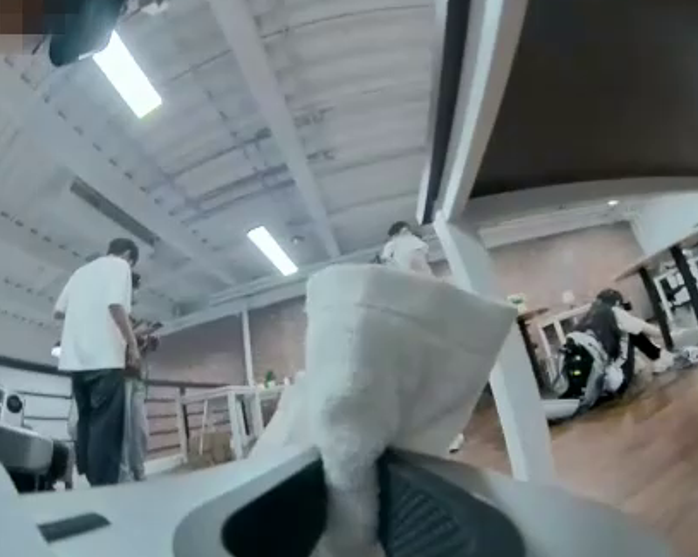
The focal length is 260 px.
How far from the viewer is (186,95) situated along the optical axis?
1920 millimetres

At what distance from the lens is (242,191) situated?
313.6 centimetres

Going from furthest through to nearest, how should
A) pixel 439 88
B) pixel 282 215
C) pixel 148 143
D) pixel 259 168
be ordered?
pixel 282 215 > pixel 259 168 > pixel 148 143 > pixel 439 88

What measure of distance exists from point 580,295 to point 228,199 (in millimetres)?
6159

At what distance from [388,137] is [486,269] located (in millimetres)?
3045

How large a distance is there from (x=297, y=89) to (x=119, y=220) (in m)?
2.46

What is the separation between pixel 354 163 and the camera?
3.17 meters

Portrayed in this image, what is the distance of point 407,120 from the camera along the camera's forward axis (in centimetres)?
273.1

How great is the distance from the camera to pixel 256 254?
4.37 meters

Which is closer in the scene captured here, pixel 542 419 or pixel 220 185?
pixel 542 419

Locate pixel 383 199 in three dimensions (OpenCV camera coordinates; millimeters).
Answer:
(516, -1208, 3904)

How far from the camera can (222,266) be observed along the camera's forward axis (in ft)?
13.63

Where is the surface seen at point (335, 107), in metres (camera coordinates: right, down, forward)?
(-0.141, -1.746, 2.439)

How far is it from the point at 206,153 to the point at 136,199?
3.300 ft

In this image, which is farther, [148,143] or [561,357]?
[148,143]

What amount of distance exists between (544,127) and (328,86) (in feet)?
8.42

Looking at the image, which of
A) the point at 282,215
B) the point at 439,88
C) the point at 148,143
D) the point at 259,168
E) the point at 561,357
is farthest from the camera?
the point at 282,215

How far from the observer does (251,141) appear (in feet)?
8.44

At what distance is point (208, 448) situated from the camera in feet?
6.97

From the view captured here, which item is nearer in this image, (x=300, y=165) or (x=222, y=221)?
(x=300, y=165)

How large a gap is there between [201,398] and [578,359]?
130.76 inches

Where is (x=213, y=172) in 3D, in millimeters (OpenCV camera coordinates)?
(-1558, -1264, 2773)

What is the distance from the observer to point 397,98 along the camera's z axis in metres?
2.46
